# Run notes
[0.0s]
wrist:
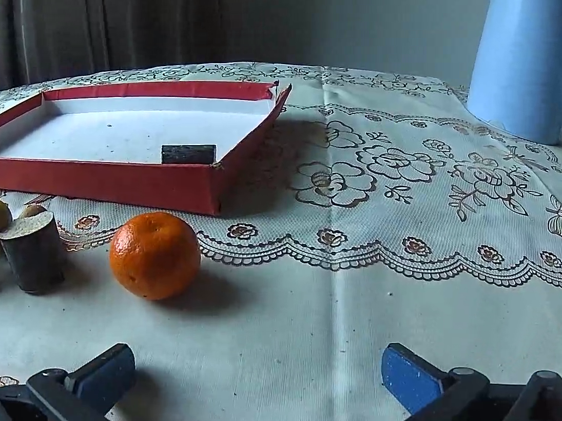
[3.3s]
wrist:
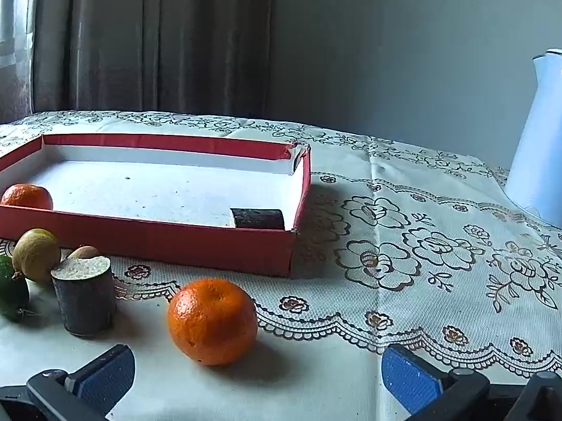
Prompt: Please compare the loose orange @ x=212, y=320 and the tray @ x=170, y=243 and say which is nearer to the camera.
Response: the loose orange

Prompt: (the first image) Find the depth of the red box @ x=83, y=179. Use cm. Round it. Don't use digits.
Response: twenty-four centimetres

